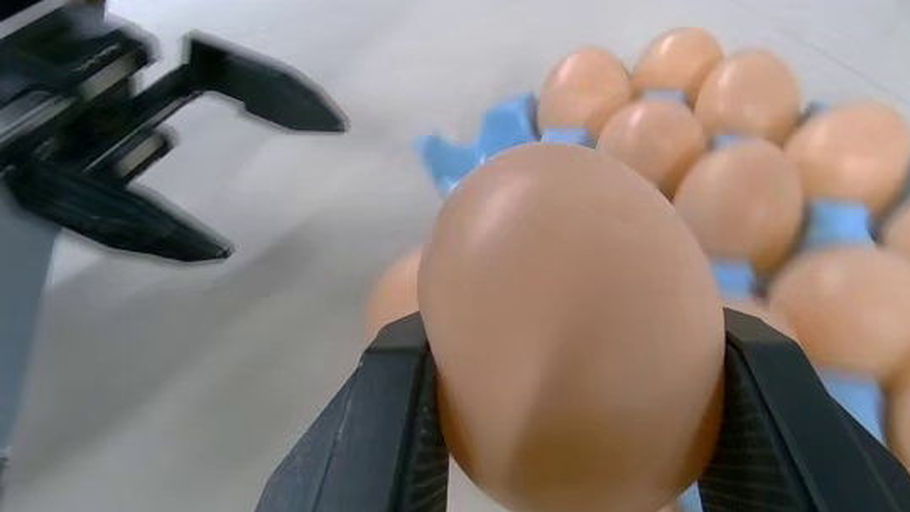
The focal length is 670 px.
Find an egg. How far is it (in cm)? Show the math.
Pixel: (571, 311)
Edge pixels: (436, 361), (722, 308)
Apparent size = √((722 − 436)² + (361 − 308)²) = 291 px
True size ≈ 3.3 cm
Distance = focal length × true size ÷ apparent size = 670 × 3.3 ÷ 291 = 7.6 cm
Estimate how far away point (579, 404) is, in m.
0.070
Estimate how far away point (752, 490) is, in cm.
6.8
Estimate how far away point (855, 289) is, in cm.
17.2
